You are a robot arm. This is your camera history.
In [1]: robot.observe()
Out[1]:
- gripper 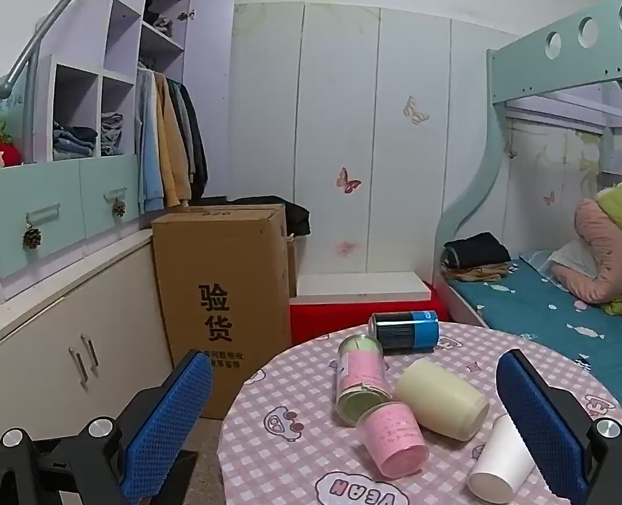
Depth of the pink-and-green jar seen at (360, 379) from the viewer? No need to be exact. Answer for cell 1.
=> 41 cm
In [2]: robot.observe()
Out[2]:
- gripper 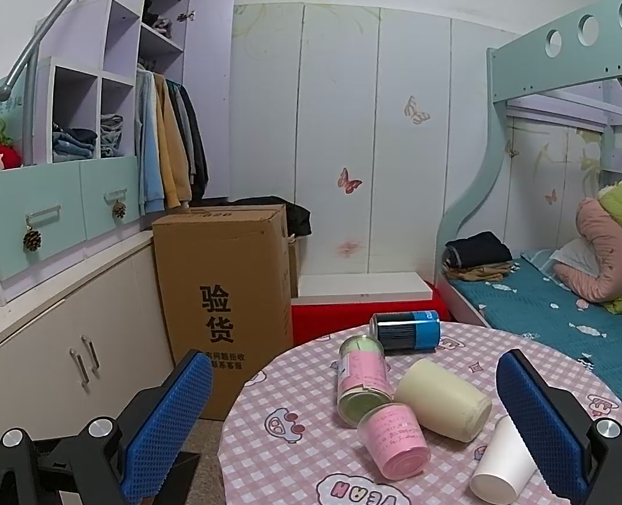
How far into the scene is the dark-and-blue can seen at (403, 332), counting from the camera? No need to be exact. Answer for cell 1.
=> 56 cm
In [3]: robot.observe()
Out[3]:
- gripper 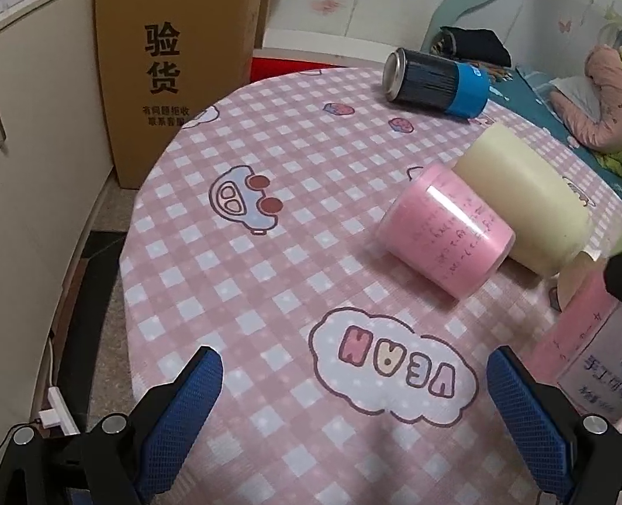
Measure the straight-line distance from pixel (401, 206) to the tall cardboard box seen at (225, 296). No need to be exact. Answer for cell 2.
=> 106 cm
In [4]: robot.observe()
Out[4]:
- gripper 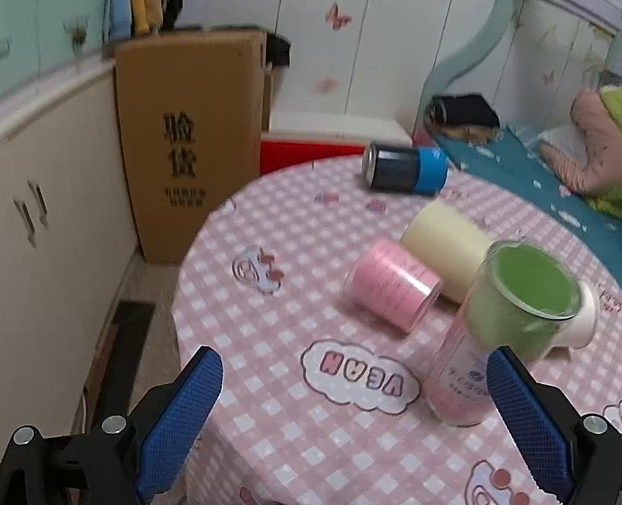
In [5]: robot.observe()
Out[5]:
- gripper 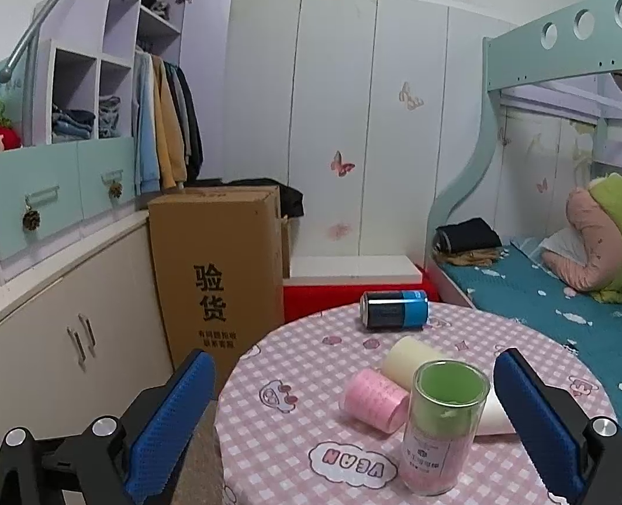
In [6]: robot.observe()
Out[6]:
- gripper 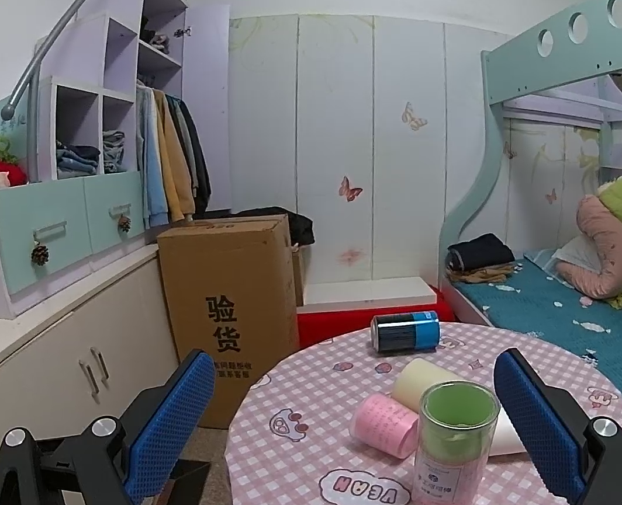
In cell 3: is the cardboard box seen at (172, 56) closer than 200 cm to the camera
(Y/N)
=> Y
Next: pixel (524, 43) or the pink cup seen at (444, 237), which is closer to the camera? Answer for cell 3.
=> the pink cup seen at (444, 237)
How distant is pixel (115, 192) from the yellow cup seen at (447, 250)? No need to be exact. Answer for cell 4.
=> 109 cm
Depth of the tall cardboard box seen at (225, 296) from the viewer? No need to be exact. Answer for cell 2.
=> 119 cm
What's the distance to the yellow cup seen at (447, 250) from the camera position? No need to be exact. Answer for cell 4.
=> 31 cm
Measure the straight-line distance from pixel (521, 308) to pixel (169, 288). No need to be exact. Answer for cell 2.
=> 137 cm
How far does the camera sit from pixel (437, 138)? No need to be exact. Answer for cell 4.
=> 150 cm
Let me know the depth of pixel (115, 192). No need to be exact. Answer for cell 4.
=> 105 cm
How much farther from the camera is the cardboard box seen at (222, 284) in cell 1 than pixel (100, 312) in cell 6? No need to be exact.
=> 34 cm
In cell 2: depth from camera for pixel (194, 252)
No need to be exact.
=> 115 cm
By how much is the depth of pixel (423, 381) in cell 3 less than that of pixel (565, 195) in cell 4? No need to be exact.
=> 105 cm
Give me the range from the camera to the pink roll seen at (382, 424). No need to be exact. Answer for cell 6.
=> 35 cm
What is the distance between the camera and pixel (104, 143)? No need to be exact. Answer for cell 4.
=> 92 cm
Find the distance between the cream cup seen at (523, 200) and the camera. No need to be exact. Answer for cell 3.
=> 20 cm
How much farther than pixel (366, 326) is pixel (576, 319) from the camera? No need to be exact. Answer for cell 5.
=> 49 cm
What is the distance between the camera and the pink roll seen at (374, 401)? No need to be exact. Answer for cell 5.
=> 37 cm
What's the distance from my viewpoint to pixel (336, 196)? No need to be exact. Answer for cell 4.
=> 48 cm
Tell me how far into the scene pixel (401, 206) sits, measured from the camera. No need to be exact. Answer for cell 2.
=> 182 cm
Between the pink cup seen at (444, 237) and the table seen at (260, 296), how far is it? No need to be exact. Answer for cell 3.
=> 10 cm
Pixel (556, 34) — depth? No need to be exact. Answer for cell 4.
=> 133 cm
